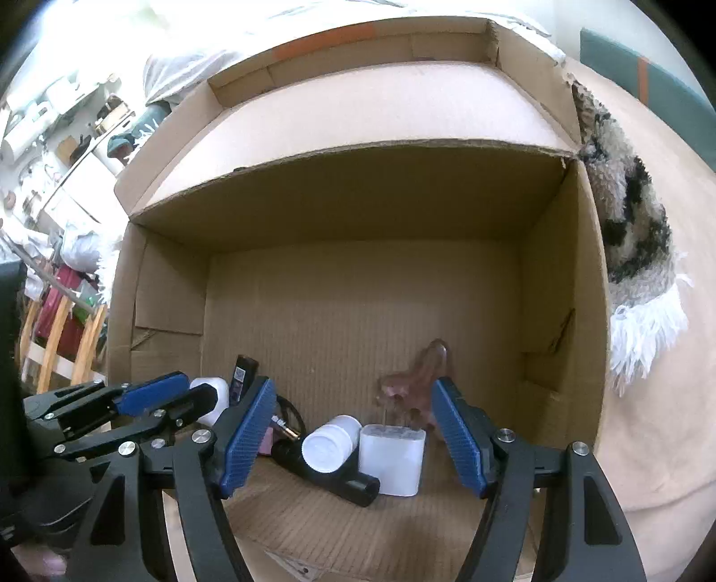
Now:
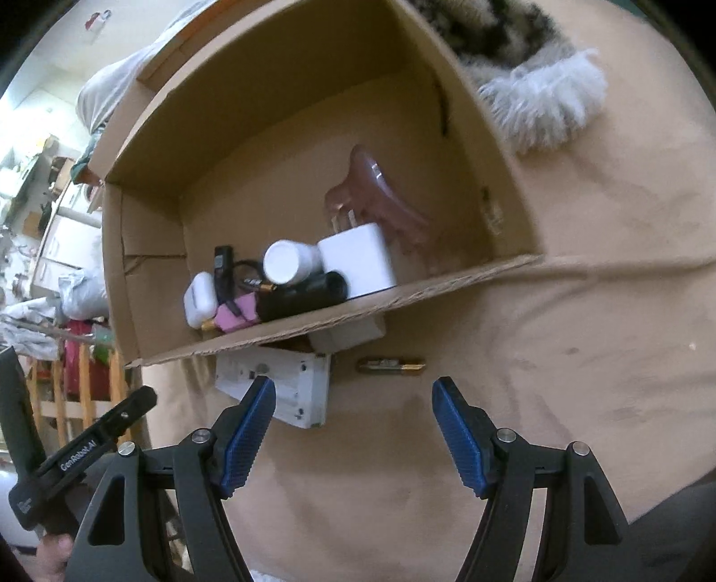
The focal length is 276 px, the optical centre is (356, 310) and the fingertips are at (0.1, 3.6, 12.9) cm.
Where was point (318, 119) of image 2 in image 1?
[404, 267]
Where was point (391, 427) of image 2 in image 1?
out of view
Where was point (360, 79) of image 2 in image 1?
[469, 238]
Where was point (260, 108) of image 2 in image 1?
[349, 221]
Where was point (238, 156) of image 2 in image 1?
[296, 253]
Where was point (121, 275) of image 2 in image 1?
[126, 350]
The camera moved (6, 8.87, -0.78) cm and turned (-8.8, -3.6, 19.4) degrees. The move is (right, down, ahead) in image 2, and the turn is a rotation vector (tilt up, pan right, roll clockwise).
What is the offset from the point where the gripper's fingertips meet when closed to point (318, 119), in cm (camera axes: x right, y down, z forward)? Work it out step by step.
Same point in image 1: (404, 267)
Lens distortion: too large to triangulate
Depth ≈ 18.6 cm
Right of the camera ≈ -3.1 cm
Down from the camera ≈ -15.7 cm
From the fingertips = (right, down, depth) − fingertips = (-3.1, -15.7, 18.6) − (0.1, 3.6, 12.9) = (-3.2, -19.3, 5.7) cm
Would closing now pinch that exact spot? no
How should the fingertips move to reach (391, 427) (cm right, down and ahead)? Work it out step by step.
Same point in image 1: out of view, so can't triangulate
Depth ≈ 15.8 cm
Right of the camera ≈ 2.2 cm
Down from the camera ≈ 7.2 cm
From the fingertips = (right, down, depth) − fingertips = (2.2, 7.2, 15.8) − (0.1, 3.6, 12.9) = (2.1, 3.6, 2.9) cm
Would closing now pinch that exact spot? no
